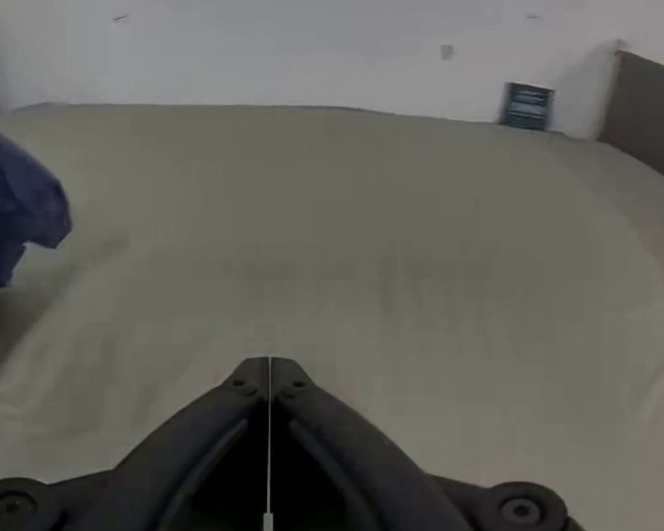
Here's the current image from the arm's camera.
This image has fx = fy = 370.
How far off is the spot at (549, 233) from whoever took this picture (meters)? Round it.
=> 0.55 meters
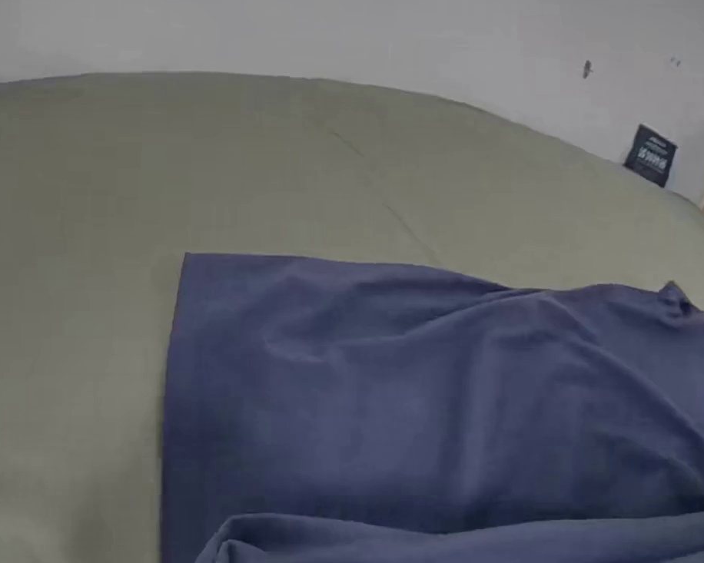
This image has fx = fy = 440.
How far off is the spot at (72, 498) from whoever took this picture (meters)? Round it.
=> 0.14 meters
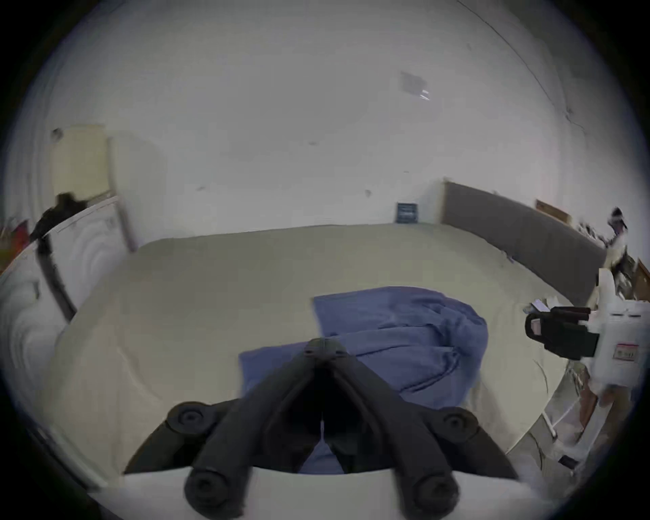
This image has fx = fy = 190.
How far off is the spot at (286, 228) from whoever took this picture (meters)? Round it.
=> 1.06 meters
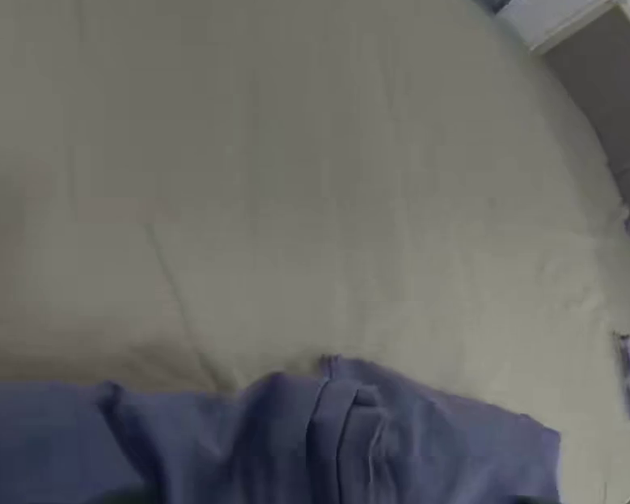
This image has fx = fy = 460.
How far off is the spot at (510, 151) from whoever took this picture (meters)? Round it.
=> 0.59 meters
